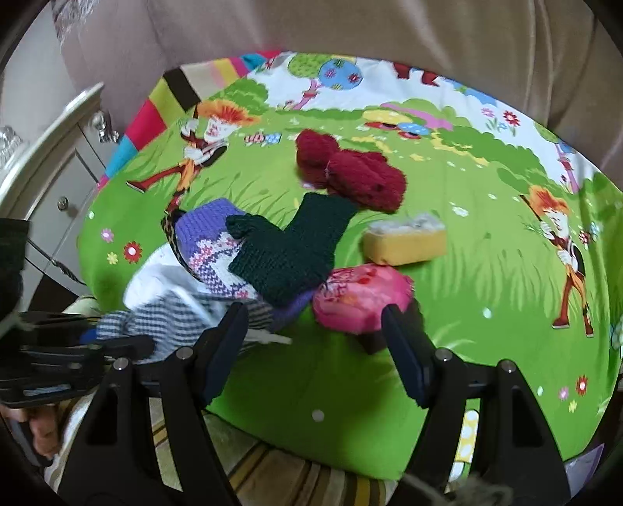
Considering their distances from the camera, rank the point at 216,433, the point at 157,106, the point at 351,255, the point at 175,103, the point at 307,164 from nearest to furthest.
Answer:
the point at 216,433
the point at 351,255
the point at 307,164
the point at 157,106
the point at 175,103

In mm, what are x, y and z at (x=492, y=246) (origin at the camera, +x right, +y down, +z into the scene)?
(202, 5, 219)

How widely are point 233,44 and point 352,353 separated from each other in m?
0.66

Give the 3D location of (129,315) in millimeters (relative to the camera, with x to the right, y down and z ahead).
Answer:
(-144, 57, 138)

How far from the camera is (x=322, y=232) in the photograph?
0.752 ft

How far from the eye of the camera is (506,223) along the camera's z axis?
0.23 meters

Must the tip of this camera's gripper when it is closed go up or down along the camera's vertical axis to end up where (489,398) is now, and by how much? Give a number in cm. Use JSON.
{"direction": "down", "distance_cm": 1.9}

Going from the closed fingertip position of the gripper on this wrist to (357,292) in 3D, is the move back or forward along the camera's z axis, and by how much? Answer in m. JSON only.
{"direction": "forward", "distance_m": 0.034}

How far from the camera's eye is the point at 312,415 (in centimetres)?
15.1

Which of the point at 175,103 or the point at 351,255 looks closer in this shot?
the point at 351,255

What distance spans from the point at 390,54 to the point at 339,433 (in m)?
0.61

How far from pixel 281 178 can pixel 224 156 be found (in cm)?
11.7

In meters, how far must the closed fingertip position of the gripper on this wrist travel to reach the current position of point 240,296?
0.07

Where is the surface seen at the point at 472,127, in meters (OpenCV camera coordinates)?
(0.311, -0.227, 0.360)

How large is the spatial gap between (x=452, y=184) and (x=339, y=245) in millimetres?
183

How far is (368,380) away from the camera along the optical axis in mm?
164

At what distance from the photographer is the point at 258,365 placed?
176 mm

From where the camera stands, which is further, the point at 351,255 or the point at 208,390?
the point at 351,255

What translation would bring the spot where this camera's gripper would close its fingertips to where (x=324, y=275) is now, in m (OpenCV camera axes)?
(0.006, -0.011, 0.051)

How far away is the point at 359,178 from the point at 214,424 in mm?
262

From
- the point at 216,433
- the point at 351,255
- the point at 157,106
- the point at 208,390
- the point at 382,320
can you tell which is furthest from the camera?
the point at 157,106

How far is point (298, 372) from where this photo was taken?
0.17 meters

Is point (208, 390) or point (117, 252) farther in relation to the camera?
point (117, 252)

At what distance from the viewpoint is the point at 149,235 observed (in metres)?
0.26

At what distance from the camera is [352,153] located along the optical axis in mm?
243

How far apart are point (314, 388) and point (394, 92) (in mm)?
526

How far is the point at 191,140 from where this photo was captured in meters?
0.34
